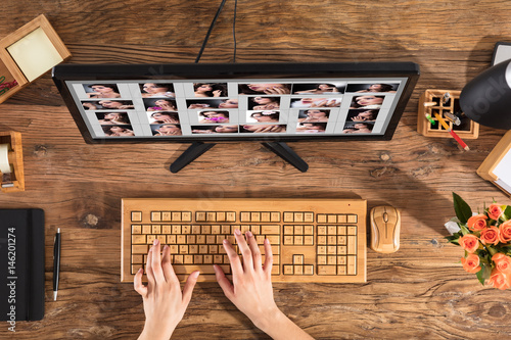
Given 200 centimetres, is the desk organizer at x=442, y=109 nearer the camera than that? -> yep
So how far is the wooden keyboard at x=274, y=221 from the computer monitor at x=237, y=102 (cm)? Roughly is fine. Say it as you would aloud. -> twenty-four centimetres
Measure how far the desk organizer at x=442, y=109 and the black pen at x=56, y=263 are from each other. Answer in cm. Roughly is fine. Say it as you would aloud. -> seventy-six centimetres
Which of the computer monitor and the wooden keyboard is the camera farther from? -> the wooden keyboard
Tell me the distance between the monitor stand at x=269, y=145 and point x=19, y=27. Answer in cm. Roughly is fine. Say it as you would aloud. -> fifty-one centimetres
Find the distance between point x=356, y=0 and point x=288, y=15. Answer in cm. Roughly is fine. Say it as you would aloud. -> thirteen centimetres
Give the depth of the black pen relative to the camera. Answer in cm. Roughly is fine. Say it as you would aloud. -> eighty-eight centimetres
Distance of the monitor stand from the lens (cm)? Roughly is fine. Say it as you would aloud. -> eighty-seven centimetres
